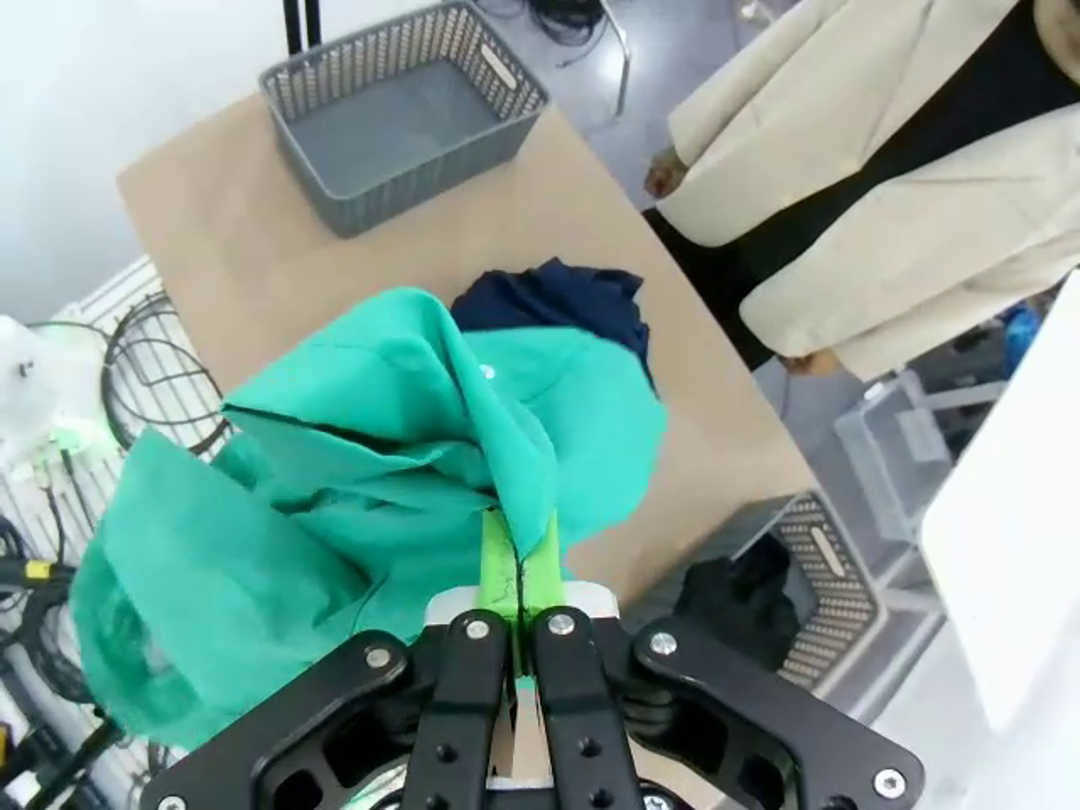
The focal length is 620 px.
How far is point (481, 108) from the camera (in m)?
0.795
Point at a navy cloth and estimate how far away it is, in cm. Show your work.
Location: (591, 299)
Edge pixels: (475, 282), (649, 329)
Apparent size = sqrt((649 - 475)**2 + (329 - 282)**2) = 180 px
True size ~ 20.8 cm
Depth = focal length * true size / apparent size = 620 * 20.8 / 180 = 71.6 cm
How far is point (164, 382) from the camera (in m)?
0.764
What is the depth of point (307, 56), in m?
0.618
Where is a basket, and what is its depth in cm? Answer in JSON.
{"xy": [402, 108], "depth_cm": 76.4}
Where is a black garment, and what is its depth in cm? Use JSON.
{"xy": [1009, 83], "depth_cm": 44.8}
